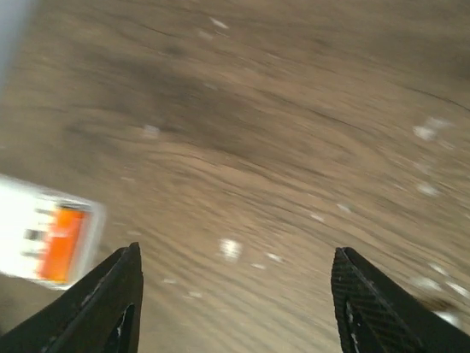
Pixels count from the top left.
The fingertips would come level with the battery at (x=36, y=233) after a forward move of 8 cm.
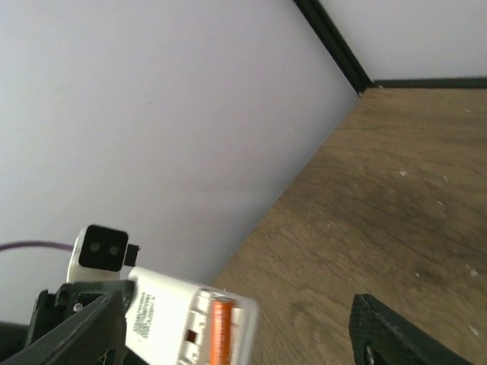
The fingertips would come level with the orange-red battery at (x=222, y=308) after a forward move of 5 cm.
